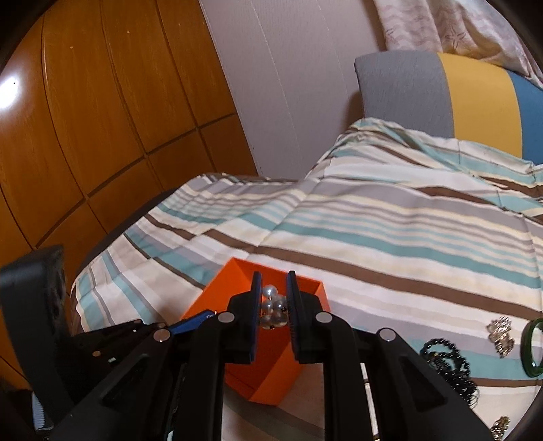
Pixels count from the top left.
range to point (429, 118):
0.52m
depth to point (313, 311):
0.08m
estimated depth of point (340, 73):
0.85m
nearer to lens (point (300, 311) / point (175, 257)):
point (300, 311)
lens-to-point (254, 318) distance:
0.08m
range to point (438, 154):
0.50m
